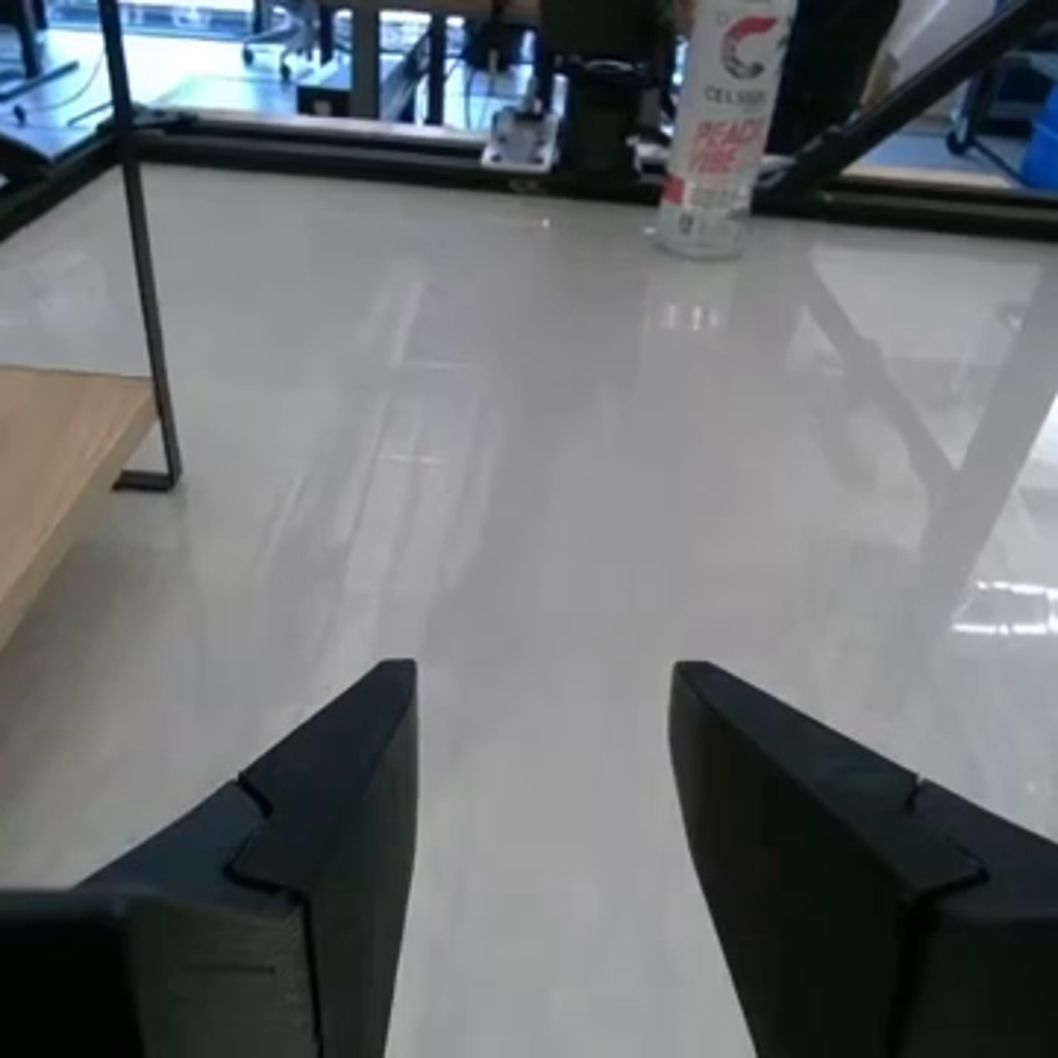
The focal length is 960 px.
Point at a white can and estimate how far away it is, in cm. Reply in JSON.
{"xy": [715, 204], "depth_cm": 61.4}
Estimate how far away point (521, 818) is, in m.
0.262
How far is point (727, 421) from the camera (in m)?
0.459
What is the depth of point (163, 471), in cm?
38.3
